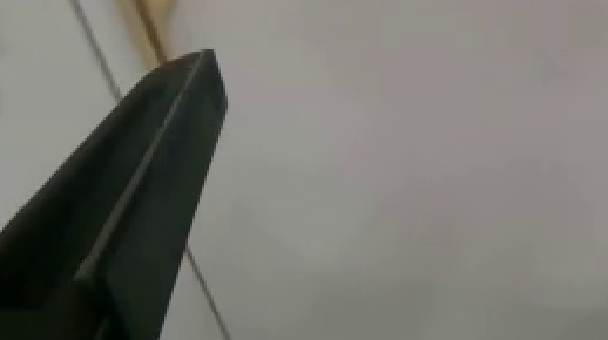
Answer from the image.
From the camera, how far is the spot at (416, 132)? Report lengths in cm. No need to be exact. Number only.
30
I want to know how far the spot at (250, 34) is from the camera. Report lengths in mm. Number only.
275
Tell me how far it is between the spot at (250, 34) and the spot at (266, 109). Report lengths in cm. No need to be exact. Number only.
4
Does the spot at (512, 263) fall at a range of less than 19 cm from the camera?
no
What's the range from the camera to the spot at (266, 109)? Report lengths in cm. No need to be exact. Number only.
30
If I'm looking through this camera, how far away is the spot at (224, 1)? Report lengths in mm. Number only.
265
